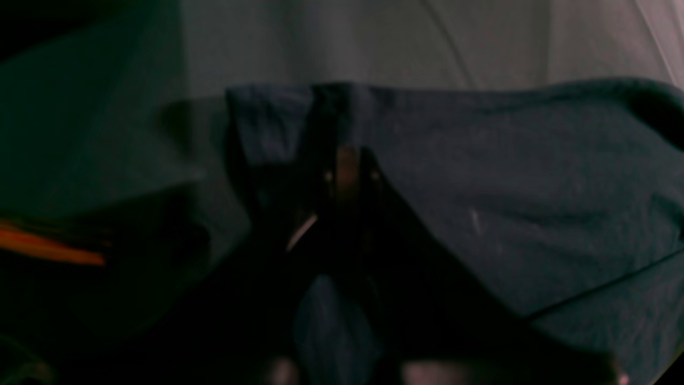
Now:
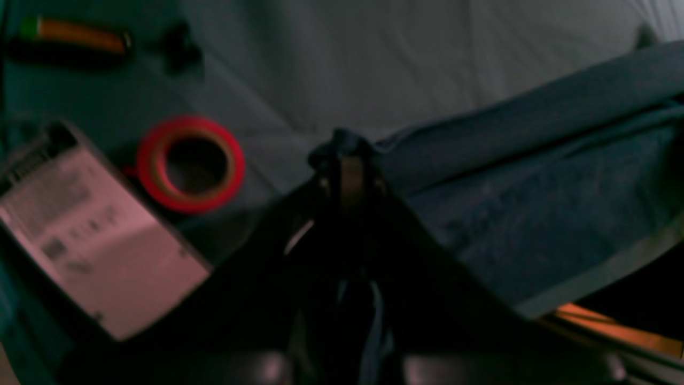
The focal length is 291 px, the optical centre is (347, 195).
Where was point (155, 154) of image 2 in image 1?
out of view
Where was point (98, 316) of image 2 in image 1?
out of view
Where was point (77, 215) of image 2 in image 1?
out of view
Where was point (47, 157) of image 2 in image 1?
out of view
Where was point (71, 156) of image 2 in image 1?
out of view
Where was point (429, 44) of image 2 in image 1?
[486, 211]
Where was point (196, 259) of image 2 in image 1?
out of view
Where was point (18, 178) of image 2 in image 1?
out of view
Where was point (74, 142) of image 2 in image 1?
out of view
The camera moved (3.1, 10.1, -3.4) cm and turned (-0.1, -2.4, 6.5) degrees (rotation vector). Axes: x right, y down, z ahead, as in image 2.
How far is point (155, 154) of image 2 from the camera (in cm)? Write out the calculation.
Match in image 1: out of view, so can't triangulate
Depth ≈ 13.2 cm
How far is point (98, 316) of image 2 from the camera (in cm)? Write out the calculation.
Match in image 1: out of view, so can't triangulate
Depth ≈ 12.5 cm
